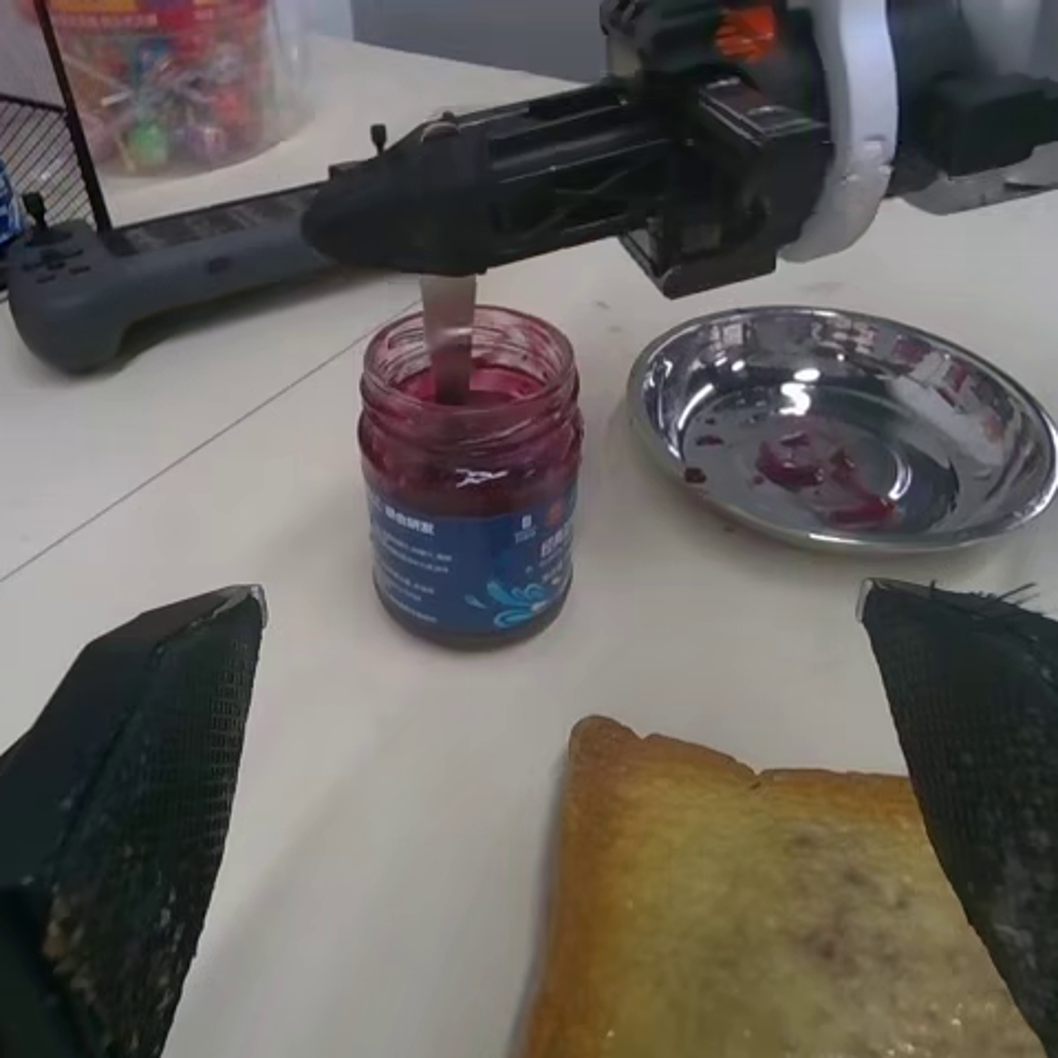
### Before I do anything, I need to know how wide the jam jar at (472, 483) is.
My estimate is 5.2 cm.

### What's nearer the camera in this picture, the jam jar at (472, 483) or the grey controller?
Should be the jam jar.

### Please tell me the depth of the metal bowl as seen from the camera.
Roughly 32.1 cm.

